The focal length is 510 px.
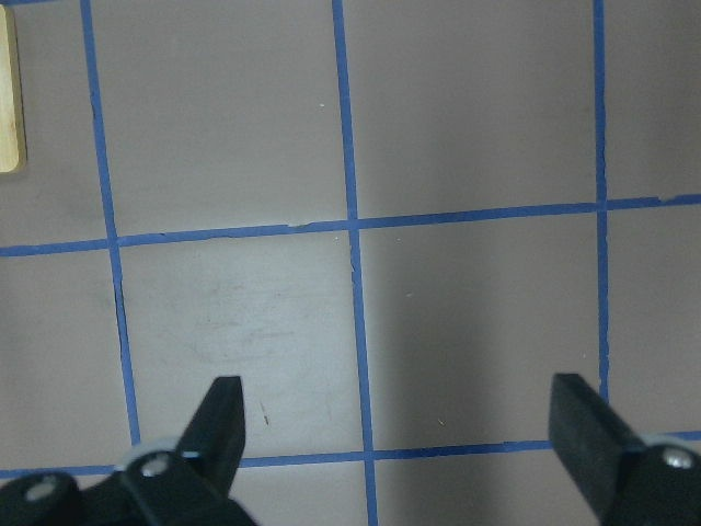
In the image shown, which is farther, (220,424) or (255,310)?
(255,310)

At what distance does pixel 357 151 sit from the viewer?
0.49 meters

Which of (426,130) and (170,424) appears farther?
(170,424)

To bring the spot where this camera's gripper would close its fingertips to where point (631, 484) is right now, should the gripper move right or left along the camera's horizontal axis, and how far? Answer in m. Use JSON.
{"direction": "right", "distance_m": 0.038}

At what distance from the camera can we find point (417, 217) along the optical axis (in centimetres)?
49.8

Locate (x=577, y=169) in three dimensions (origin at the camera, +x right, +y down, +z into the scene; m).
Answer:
(0.208, -0.088, 0.488)

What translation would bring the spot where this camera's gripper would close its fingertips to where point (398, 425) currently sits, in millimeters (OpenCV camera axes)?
(28, 129, 362)

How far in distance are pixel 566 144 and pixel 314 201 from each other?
246 mm

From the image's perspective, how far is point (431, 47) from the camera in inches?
18.90

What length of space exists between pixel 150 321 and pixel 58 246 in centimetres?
11.8

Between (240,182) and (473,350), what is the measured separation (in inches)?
11.15

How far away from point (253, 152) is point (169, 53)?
0.402 ft

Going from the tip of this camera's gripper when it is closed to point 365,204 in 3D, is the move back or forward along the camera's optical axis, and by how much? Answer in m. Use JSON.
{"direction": "forward", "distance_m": 0.339}

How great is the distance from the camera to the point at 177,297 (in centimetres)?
51.4

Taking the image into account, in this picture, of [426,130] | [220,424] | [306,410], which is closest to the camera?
[220,424]

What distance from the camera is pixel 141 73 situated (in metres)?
0.49

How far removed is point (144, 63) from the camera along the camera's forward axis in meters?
0.49

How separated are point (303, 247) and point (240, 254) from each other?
0.06 m

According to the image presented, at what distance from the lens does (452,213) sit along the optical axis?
0.50m

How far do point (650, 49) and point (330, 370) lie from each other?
1.416ft

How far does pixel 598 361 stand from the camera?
508mm

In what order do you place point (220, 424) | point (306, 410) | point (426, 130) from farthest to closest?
1. point (306, 410)
2. point (426, 130)
3. point (220, 424)

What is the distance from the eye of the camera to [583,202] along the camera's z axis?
1.613 ft

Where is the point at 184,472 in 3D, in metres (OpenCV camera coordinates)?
(-0.034, 0.041, 0.098)

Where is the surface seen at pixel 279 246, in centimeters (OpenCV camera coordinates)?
(-7.8, -1.5, 50.5)

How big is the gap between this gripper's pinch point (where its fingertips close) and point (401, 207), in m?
0.35
